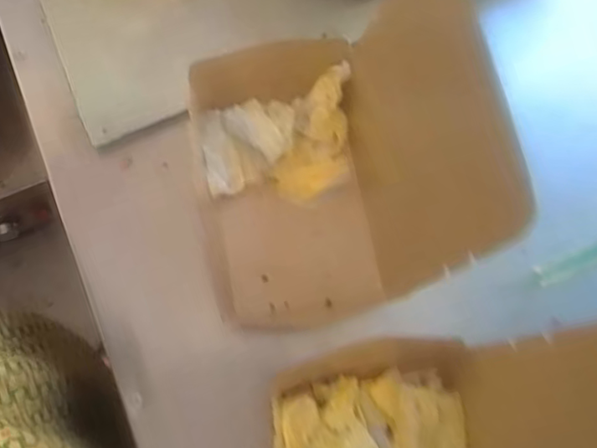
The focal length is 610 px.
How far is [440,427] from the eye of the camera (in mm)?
467

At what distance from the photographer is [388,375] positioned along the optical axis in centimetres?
48.4

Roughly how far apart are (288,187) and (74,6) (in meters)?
0.282

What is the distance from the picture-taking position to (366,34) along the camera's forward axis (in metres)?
0.514

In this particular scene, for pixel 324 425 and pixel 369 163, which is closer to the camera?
pixel 324 425

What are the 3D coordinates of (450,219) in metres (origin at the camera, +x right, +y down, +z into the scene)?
(0.124, -0.005, 0.524)

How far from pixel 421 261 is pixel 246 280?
146mm

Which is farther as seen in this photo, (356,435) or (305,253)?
(305,253)

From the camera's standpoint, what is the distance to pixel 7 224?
97.7 centimetres

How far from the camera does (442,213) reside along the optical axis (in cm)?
52.7

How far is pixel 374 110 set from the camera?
531 millimetres

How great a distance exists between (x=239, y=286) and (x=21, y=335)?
9.22 inches

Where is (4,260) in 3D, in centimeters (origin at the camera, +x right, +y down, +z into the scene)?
(-61.3, 7.7, 122.3)

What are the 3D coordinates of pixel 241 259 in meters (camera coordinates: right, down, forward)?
(-0.048, 0.029, 0.509)

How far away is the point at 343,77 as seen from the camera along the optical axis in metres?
0.510

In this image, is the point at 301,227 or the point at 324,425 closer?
the point at 324,425

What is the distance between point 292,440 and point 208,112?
0.890ft

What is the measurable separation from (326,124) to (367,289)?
141mm

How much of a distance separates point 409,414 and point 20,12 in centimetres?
50.2

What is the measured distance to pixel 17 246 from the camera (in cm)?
123.0

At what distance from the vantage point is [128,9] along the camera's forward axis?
1.848ft
